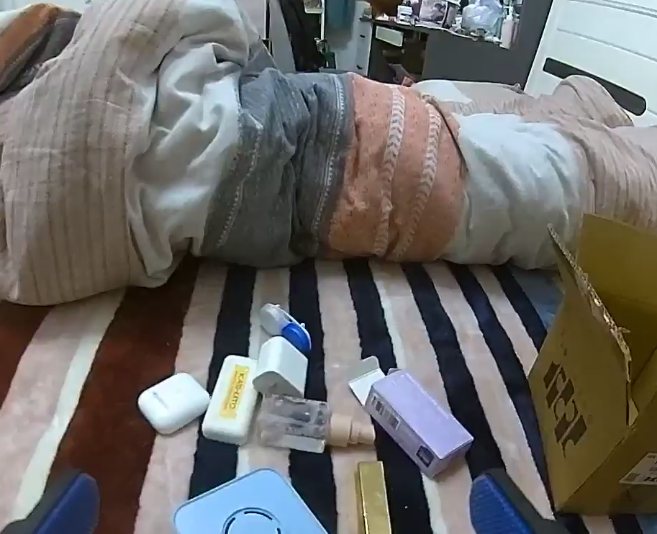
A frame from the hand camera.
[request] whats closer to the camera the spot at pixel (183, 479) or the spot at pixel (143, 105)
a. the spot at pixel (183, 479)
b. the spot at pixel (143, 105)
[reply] a.
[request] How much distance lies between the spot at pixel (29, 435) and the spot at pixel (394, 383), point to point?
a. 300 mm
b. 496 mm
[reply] a.
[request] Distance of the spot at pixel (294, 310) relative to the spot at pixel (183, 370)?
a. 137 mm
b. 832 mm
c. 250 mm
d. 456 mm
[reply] a.
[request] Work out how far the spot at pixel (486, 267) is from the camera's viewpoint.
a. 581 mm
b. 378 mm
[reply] a.
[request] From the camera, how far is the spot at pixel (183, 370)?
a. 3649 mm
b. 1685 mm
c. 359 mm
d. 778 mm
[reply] c.
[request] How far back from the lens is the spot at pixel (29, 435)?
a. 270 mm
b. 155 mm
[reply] a.
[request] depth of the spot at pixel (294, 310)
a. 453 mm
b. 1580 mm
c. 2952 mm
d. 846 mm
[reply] a.
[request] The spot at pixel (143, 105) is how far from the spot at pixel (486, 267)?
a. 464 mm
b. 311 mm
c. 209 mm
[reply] a.
